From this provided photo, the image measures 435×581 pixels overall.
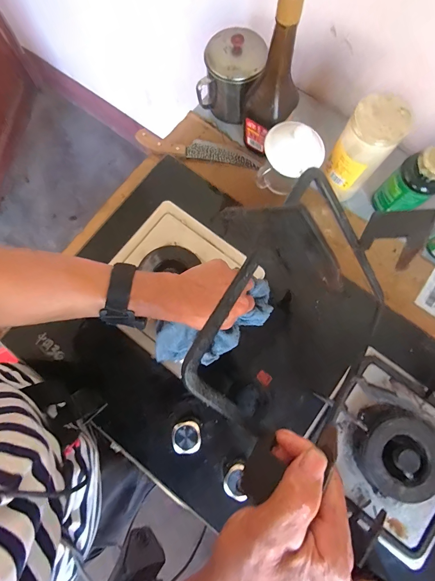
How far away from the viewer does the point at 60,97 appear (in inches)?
54.25

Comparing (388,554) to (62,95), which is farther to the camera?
(62,95)

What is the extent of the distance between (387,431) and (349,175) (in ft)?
1.333

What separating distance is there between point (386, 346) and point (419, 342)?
0.152 ft

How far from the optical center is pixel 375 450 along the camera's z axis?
1.299 feet

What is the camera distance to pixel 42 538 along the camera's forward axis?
26.6 cm

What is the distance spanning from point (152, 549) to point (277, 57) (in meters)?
0.604

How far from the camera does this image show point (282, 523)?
6.63 inches

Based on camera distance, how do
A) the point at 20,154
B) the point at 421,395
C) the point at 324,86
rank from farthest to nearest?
the point at 20,154 > the point at 324,86 > the point at 421,395

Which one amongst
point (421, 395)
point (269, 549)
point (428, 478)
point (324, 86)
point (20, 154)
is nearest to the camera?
point (269, 549)

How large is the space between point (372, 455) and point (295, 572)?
28.7cm

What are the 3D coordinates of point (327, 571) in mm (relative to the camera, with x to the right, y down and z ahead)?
(62, 157, 165)

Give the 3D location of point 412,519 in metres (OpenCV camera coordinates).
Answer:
(0.267, 0.313, 0.405)

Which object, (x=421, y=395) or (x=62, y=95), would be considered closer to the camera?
(x=421, y=395)

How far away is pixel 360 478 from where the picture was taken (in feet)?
1.367

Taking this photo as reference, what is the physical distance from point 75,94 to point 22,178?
1.548ft

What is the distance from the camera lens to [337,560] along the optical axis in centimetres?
16.9

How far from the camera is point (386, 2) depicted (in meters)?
0.606

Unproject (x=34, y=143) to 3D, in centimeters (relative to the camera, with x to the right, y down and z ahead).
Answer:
(-85.4, -68.6, 137.9)

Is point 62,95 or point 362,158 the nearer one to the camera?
point 362,158

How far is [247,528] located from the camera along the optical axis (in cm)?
17.8

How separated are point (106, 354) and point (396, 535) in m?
0.569

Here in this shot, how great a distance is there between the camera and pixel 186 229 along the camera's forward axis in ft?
1.631
